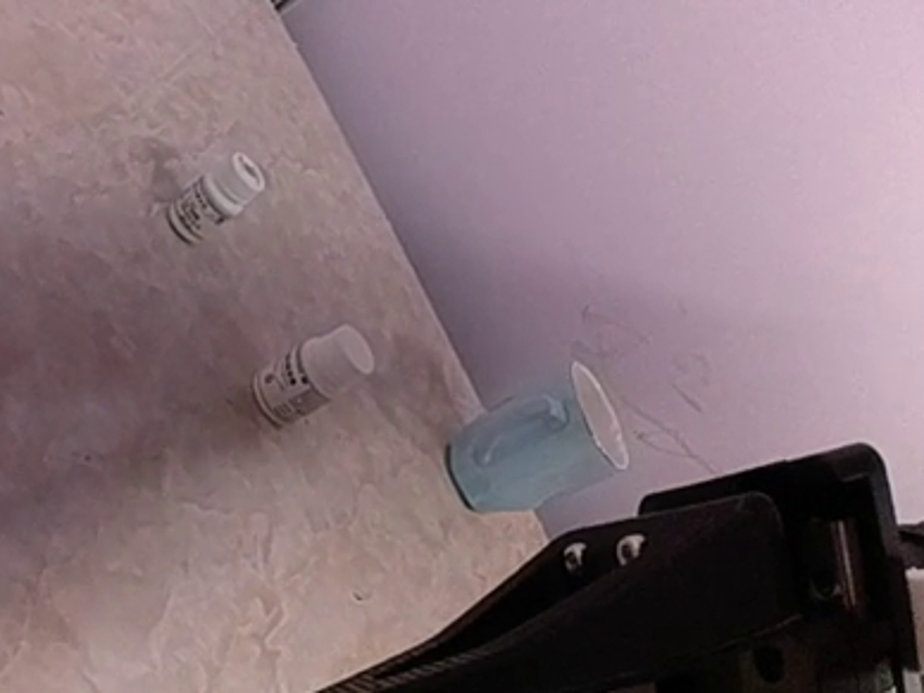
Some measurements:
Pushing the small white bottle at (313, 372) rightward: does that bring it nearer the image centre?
yes
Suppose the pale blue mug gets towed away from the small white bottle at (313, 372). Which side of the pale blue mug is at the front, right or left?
right
